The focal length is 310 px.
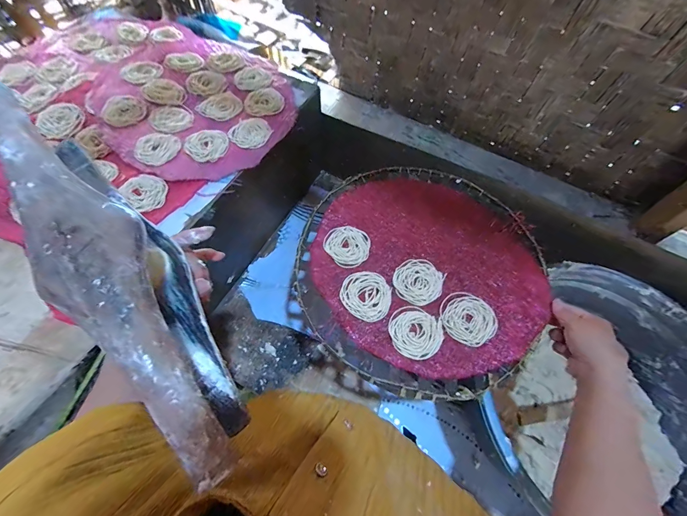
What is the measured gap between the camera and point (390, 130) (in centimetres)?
81.2

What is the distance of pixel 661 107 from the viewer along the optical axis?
54.4 centimetres

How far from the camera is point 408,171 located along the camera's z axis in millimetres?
582

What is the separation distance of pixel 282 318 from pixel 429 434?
35.5cm

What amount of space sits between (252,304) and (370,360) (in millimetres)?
341

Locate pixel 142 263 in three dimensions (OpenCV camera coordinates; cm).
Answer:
(-12.8, 0.4, 19.9)

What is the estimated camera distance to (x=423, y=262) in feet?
1.631

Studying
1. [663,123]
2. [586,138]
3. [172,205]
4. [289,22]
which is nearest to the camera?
[172,205]

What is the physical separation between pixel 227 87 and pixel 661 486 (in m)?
1.016

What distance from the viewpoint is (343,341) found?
1.427 ft

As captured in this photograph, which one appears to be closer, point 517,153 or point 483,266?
point 483,266

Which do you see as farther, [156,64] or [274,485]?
[156,64]

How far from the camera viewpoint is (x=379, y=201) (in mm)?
553

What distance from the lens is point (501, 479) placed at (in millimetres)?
524

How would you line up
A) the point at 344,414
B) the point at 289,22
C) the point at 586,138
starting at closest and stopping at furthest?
the point at 344,414 → the point at 586,138 → the point at 289,22

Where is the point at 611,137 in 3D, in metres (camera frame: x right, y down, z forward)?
(0.536, -0.241, 0.623)

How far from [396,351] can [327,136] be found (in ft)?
1.681

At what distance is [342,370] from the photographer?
61.3 centimetres

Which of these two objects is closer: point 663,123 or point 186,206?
point 186,206

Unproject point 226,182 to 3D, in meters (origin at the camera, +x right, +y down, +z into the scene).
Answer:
(-0.194, -0.125, 0.517)

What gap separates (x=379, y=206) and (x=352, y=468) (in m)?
0.393

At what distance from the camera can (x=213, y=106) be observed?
0.586 metres

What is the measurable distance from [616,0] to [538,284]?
439 millimetres
